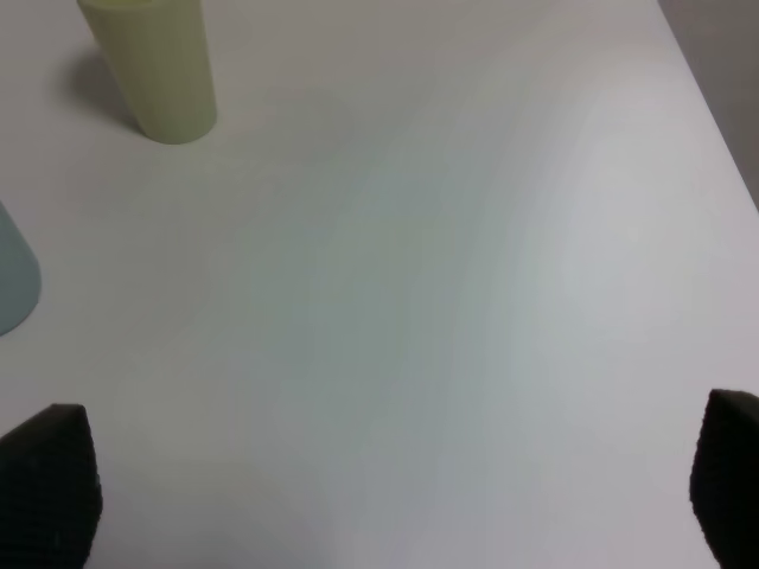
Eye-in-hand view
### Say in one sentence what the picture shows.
The picture shows a mostly empty pale tabletop seen between two black gripper fingers, with a yellow-green cup-like object and a partly visible blue-grey object on the left.

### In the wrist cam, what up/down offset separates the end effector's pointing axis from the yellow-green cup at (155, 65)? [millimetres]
up: 28 mm

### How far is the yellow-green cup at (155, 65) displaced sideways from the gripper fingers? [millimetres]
left: 123 mm

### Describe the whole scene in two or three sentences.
A pale, smooth tabletop fills most of the view, with a yellow-green cup-like object near the top left and part of a blue-grey object cut off at the left edge. Two black gripper fingers show at the lower left and lower right. A greyish-brown area lies beyond the table's edge at the top right.

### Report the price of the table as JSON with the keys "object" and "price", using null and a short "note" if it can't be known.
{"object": "table", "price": null, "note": "The price can't be told from the photo."}

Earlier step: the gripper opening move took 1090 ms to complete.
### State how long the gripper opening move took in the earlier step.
The gripper opening move took 1090 ms.

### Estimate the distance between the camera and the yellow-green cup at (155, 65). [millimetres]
422 mm

